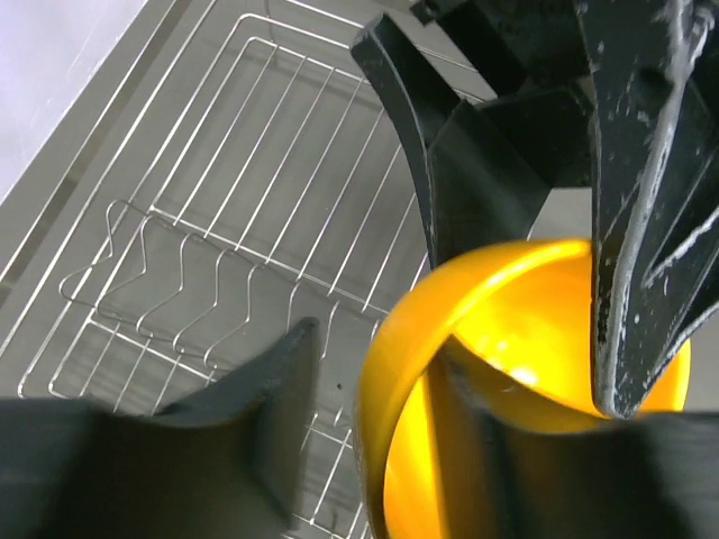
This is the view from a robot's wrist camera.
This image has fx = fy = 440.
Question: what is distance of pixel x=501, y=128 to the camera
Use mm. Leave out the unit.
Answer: 169

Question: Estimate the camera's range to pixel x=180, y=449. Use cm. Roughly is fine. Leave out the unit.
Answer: 5

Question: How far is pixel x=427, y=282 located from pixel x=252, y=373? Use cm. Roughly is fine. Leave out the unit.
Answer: 5

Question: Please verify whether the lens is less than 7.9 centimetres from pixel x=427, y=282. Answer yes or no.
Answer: no

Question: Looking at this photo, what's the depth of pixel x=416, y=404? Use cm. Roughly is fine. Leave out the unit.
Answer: 14

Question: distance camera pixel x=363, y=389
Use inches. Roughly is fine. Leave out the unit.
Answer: 5

